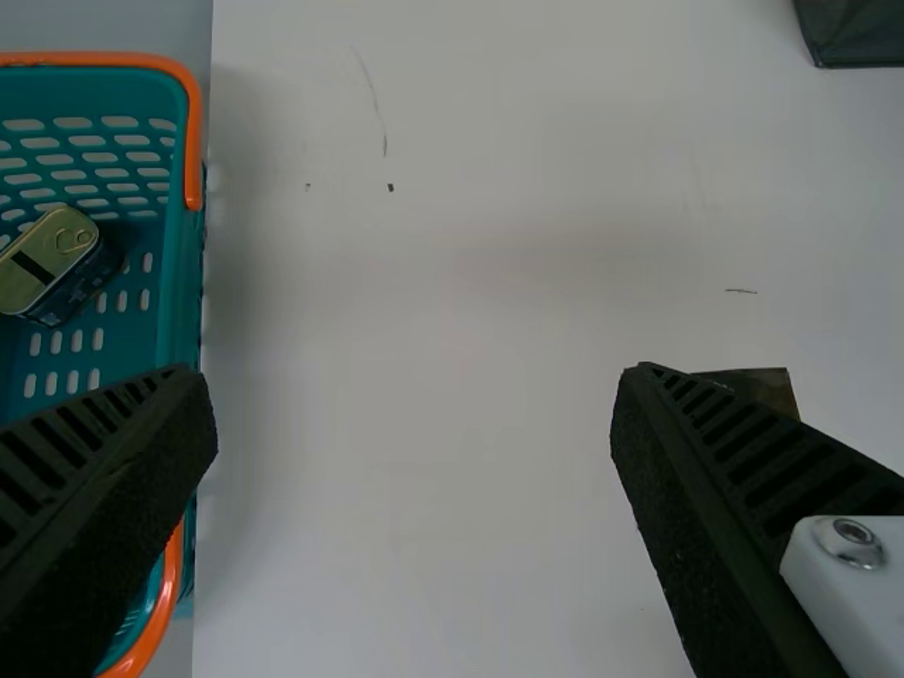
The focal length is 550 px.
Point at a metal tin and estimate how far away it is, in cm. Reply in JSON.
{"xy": [61, 262], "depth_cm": 45.4}
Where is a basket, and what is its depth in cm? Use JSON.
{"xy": [99, 126], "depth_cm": 40.3}
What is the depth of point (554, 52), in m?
0.439
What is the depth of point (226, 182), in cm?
38.6
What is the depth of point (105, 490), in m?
0.077
